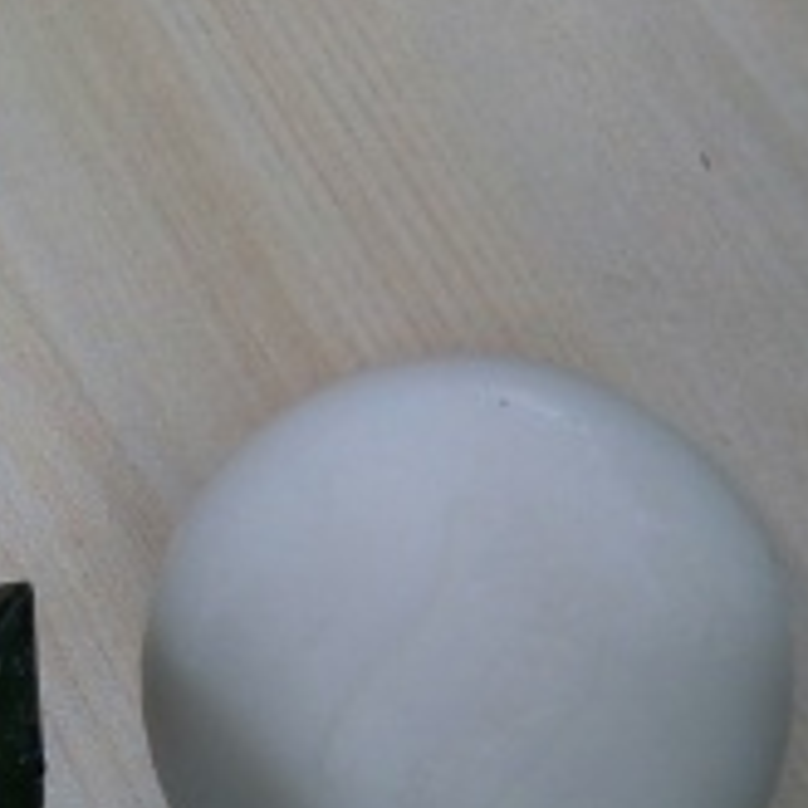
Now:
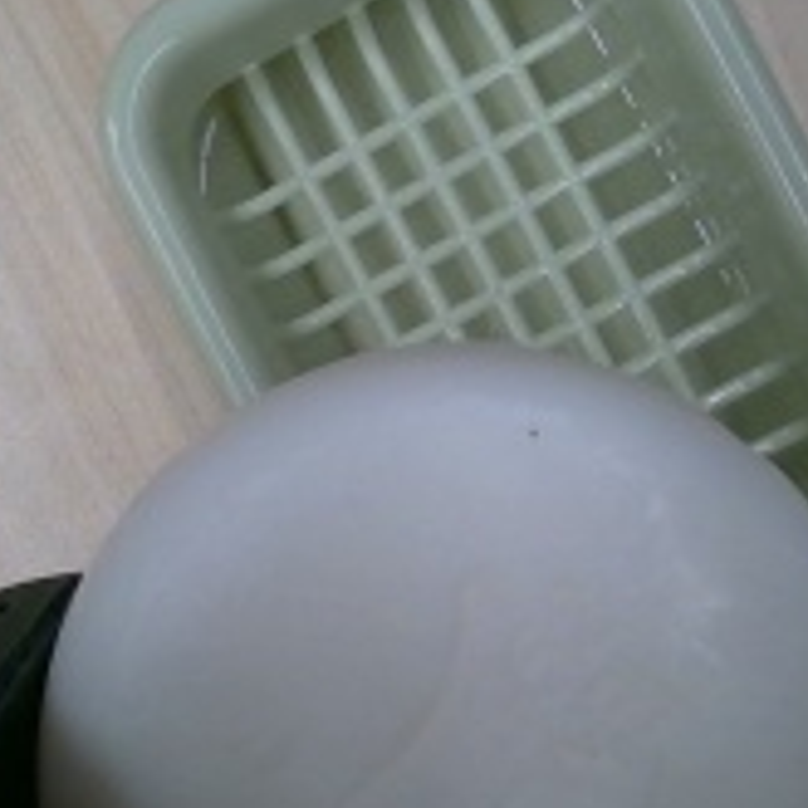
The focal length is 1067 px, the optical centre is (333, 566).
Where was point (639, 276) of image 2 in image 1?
out of view
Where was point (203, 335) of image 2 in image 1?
out of view
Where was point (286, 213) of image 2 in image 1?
out of view
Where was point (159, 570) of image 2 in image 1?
moved
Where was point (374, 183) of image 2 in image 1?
out of view
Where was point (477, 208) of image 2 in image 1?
out of view
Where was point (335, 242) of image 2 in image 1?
out of view
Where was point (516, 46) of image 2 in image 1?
out of view
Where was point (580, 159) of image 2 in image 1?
out of view
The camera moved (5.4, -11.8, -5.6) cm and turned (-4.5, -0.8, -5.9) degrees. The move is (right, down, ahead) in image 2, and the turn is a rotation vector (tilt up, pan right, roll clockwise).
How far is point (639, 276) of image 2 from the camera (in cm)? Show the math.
Same point in image 1: out of view, so can't triangulate
Depth ≈ 16.1 cm
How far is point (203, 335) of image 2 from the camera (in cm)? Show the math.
Same point in image 1: out of view, so can't triangulate
Depth ≈ 14.6 cm
